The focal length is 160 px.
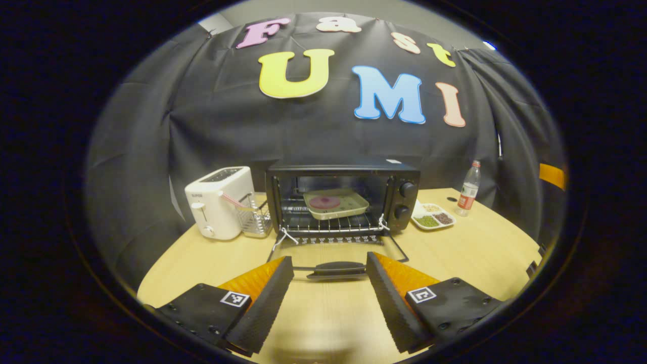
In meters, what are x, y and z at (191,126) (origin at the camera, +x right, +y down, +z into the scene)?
(-0.638, -0.316, 0.538)

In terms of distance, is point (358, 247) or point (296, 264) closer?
point (296, 264)

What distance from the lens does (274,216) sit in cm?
37.8

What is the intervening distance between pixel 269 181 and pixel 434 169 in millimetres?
775

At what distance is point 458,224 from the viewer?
0.392 metres

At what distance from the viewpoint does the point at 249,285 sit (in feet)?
0.265

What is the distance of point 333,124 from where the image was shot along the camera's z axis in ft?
2.024

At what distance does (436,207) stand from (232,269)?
676 millimetres

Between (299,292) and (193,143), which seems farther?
(193,143)

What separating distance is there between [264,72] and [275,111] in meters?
0.262

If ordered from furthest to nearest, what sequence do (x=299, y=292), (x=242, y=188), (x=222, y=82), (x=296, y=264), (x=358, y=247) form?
(x=222, y=82), (x=242, y=188), (x=358, y=247), (x=296, y=264), (x=299, y=292)

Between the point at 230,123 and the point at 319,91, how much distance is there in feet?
1.341

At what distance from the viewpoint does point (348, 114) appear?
604mm

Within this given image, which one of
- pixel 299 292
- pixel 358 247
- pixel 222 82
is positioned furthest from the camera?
pixel 222 82

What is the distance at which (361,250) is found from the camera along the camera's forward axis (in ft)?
1.149

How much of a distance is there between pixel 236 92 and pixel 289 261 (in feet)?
2.521

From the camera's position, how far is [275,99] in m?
0.557

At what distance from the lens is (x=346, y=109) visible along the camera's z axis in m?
0.598

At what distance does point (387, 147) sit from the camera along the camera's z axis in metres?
0.656

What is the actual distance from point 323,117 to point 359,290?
64.8 centimetres

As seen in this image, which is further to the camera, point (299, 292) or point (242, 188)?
point (242, 188)

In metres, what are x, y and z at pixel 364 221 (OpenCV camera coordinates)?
(0.109, 0.111, 0.409)

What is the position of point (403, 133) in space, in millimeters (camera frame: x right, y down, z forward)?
(360, -260, 638)
